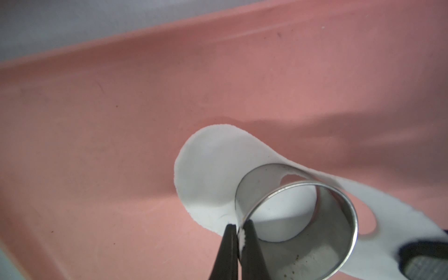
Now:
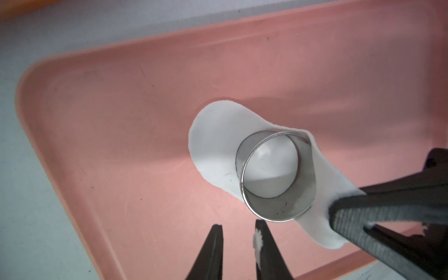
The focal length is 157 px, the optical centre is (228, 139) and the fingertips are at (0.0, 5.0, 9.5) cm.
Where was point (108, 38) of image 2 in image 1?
[48, 40]
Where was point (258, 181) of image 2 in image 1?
[263, 222]
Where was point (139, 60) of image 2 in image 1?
[95, 71]
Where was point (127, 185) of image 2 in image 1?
[95, 228]
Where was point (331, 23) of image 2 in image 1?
[375, 9]
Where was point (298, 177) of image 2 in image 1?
[315, 220]
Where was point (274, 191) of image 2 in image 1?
[283, 234]
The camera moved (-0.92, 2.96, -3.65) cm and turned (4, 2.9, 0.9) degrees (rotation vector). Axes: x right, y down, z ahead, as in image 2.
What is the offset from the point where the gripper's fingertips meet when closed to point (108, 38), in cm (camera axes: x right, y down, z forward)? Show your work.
Match in image 1: (48, 40)
Lens distortion: small
Corrected for the turn = (48, 40) rotated by (-4, -2.9, -0.9) degrees = (35, 52)
Disparity in x = 35 − 108 = -73 px
Pixels from centre = 35 − 228 = -193 px
Depth = (focal length × move right − pixels from centre × move ahead) / disparity = (157 × (-0.92) − (-193) × (-3.65)) / (-73) = (-144.44 − 704.45) / (-73) = -848.89 / (-73) = 11.6 cm
Right of the camera ≈ -8.9 cm
Down from the camera ≈ -7.0 cm
From the fingertips = (right, down, depth) − fingertips = (-8.9, -7.0, 11.6) − (0.0, 5.0, 9.5) = (-8.9, -12.0, 2.1) cm
If I closed now, would that point be between the fingertips? no
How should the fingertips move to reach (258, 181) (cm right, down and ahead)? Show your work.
Match in image 1: (263, 222)
Lens distortion: small
Corrected for the turn = (263, 222) rotated by (-4, -2.9, -0.9) degrees = (257, 235)
Disparity in y = 235 − 181 = 54 px
Pixels from centre = 235 − 139 = 96 px
Depth = (focal length × move down − pixels from centre × move ahead) / disparity = (157 × 2.96 − 96 × (-3.65)) / 54 = (464.72 − (-350.4)) / 54 = 815.12 / 54 = 15.1 cm
Right of the camera ≈ 2.9 cm
Down from the camera ≈ 3.7 cm
From the fingertips = (right, down, depth) − fingertips = (2.9, 3.7, 15.1) − (0.0, 5.0, 9.5) = (2.9, -1.3, 5.6) cm
If I closed now, would that point be between the fingertips? no
